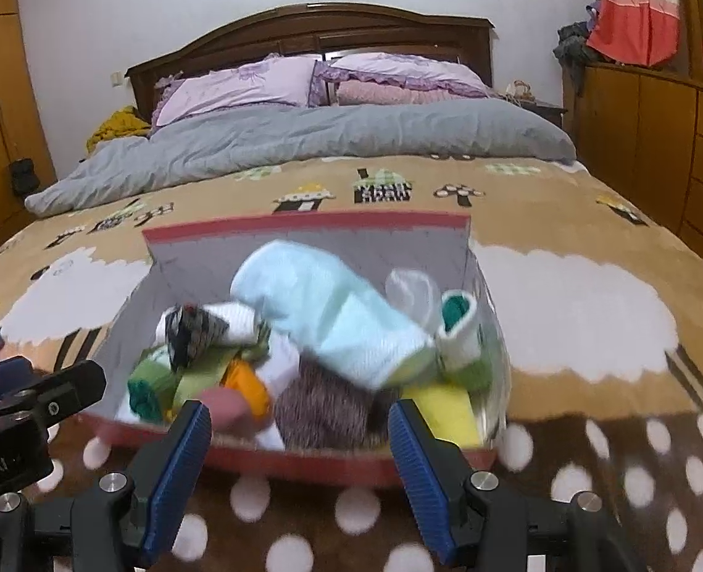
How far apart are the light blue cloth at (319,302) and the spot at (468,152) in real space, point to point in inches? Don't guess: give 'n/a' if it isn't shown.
The estimated distance from the spot at (468,152) to the light blue cloth at (319,302) is 31.6 inches.
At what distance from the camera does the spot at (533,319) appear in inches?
The spot at (533,319) lies at roughly 12.5 inches from the camera.
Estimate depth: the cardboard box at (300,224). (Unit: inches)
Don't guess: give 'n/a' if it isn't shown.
The cardboard box at (300,224) has a depth from the camera of 11.2 inches.
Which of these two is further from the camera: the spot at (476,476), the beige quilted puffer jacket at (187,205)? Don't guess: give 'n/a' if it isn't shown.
n/a
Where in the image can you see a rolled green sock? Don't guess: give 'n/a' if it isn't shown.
(144,388)
